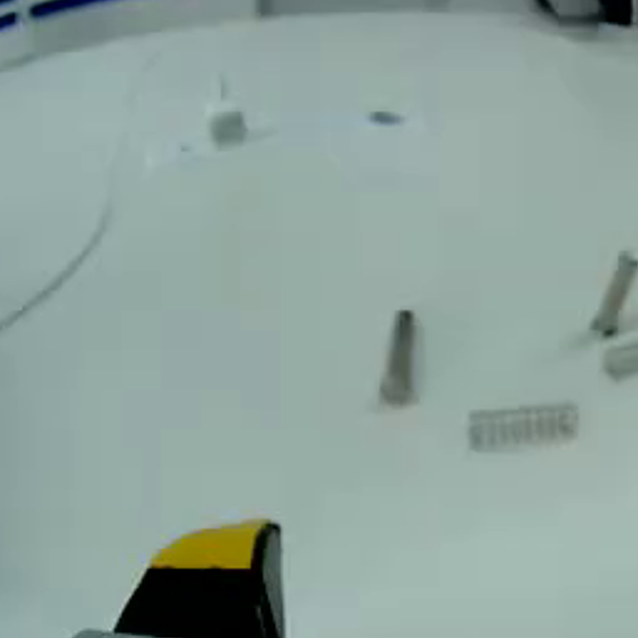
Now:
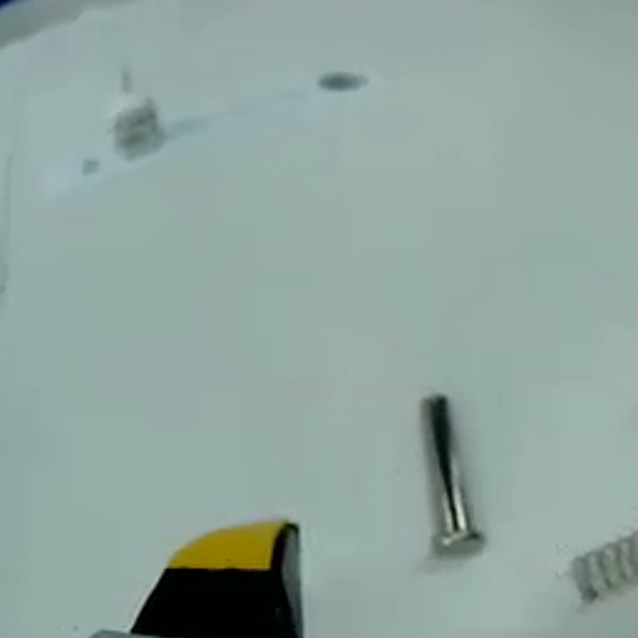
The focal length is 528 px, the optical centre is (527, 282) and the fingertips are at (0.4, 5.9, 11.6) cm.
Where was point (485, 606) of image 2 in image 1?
[407, 436]
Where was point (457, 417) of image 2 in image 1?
[418, 328]
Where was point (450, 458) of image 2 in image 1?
[406, 347]
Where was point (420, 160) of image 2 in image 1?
[439, 178]
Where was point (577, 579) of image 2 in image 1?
[472, 432]
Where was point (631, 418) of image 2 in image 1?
[540, 351]
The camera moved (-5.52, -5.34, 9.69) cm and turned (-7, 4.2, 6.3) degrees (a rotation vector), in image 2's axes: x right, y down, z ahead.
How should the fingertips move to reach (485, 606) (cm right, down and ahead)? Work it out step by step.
Same point in image 1: (407, 436)
Lens distortion: too large to triangulate
Estimated depth ≈ 14.6 cm
Right of the camera ≈ -1.4 cm
Down from the camera ≈ 10.4 cm
From the fingertips = (right, down, depth) − fingertips = (-1.4, 10.4, 14.6) − (0.4, 5.9, 11.6) = (-1.8, 4.5, 3.0) cm
Is that point where the fingertips would close? no
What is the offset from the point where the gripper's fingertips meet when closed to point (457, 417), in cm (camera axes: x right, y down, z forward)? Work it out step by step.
Same point in image 1: (418, 328)
Lens distortion: small
Corrected for the turn = (418, 328) rotated by (7, -4.2, -6.3) degrees = (380, 278)
Shift in y = 278 − 417 = -139 px
Pixels from centre = 278 − 282 = -4 px
Depth = (focal length × move down − pixels from centre × move ahead) ÷ shift = (528 × (-5.34) − (-4) × 9.69) ÷ (-139) = (-2819.52 − (-38.76)) ÷ (-139) = -2780.76 ÷ (-139) = 20.0 cm
Right of the camera ≈ -2.7 cm
Down from the camera ≈ 5.3 cm
From the fingertips = (right, down, depth) − fingertips = (-2.7, 5.3, 20.0) − (0.4, 5.9, 11.6) = (-3.1, -0.6, 8.4) cm
Is that point where the fingertips would close? no
